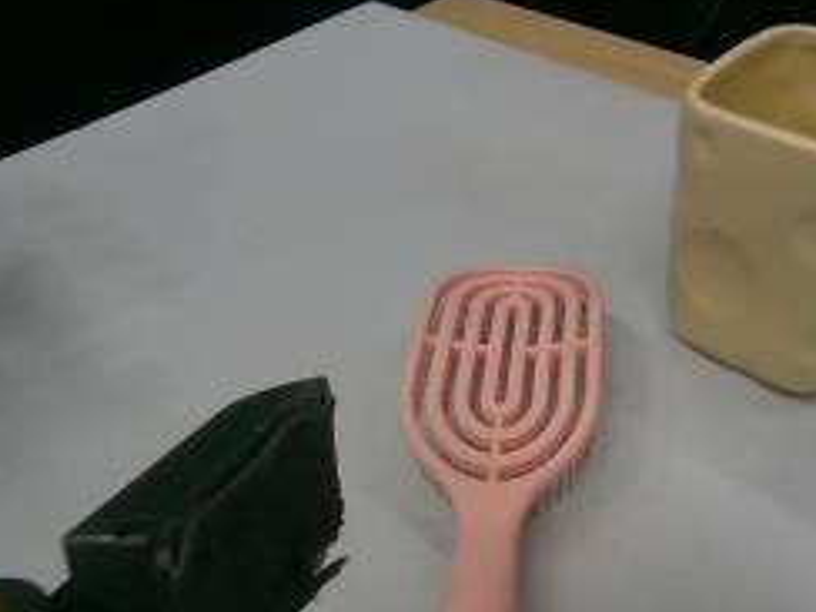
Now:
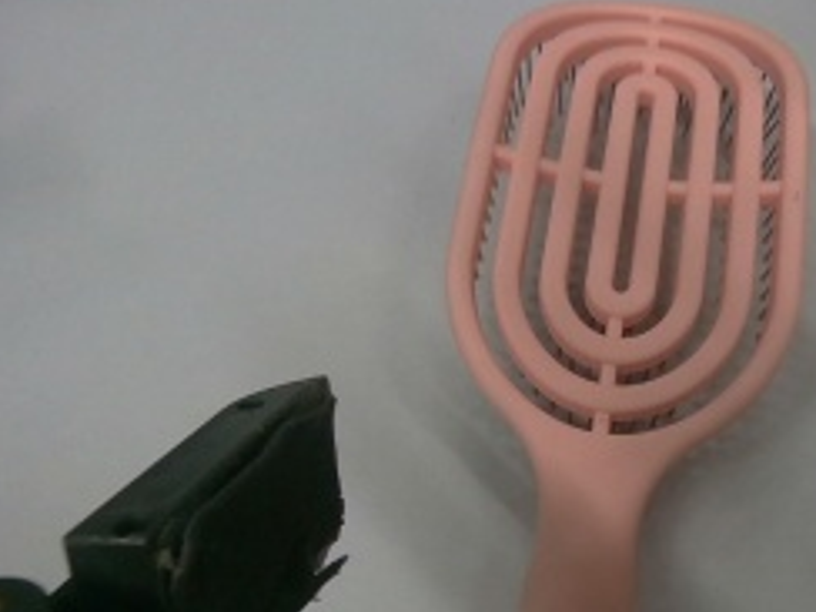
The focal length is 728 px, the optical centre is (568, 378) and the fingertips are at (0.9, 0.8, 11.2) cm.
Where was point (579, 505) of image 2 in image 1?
[481, 527]
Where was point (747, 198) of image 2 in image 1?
[569, 349]
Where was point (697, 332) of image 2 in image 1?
[544, 419]
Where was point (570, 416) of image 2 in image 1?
[474, 473]
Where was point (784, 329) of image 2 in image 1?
[592, 410]
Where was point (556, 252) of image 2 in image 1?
[462, 386]
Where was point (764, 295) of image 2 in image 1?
[581, 397]
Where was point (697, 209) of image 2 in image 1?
[542, 358]
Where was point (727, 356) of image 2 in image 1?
[562, 429]
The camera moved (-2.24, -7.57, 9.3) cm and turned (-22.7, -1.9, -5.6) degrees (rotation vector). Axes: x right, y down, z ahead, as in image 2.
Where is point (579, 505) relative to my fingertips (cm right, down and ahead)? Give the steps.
In image 1: (481, 527)
Lens distortion: small
Without the rotation = (481, 527) rotated by (22.7, 1.9, 5.6) degrees = (506, 227)
Disparity in y = 227 − 505 = -278 px
Pixels from centre = 227 − 378 = -151 px
Depth = (focal length × move down − pixels from centre × move ahead) / disparity = (728 × (-7.57) − (-151) × 9.3) / (-278) = (-5510.96 − (-1404.3)) / (-278) = -4106.66 / (-278) = 14.8 cm
Right of the camera = (x − centre x) × depth / focal length = (579 − 568) × 14.8 / 728 = 0.2 cm
Down from the camera = (y − centre y) × depth / focal length = (505 − 378) × 14.8 / 728 = 2.6 cm
Offset = (right, down, depth) − fingertips = (0.2, 2.6, 14.8) − (0.9, 0.8, 11.2) = (-0.7, 1.8, 3.6) cm
Would closing now pinch that exact spot? no
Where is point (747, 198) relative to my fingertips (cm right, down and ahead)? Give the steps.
In image 1: (569, 349)
Lens distortion: small
Without the rotation = (569, 349) rotated by (22.7, 1.9, 5.6) degrees = (613, 41)
Disparity in y = 41 − 198 = -157 px
Pixels from centre = 41 − 378 = -337 px
Depth = (focal length × move down − pixels from centre × move ahead) / disparity = (728 × (-7.57) − (-337) × 9.3) / (-157) = (-5510.96 − (-3134.1)) / (-157) = -2376.86 / (-157) = 15.1 cm
Right of the camera = (x − centre x) × depth / focal length = (747 − 568) × 15.1 / 728 = 3.7 cm
Down from the camera = (y − centre y) × depth / focal length = (198 − 378) × 15.1 / 728 = -3.7 cm
Offset = (right, down, depth) − fingertips = (3.7, -3.7, 15.1) − (0.9, 0.8, 11.2) = (2.8, -4.5, 3.9) cm
Would closing now pinch that exact spot? no
